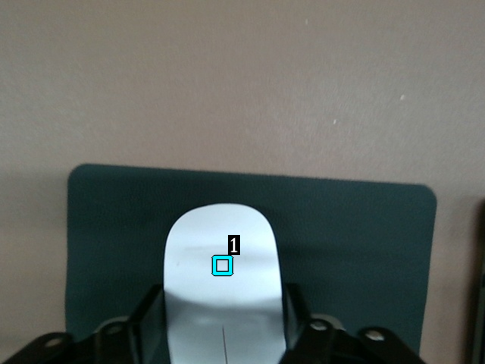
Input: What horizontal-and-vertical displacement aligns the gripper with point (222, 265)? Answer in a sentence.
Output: The sideways and vertical offset from the gripper's axis to point (222, 265) is 0.0 inches to the left and 0.9 inches up.
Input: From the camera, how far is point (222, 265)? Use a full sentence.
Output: The distance between the camera and point (222, 265) comes out to 5.7 inches.
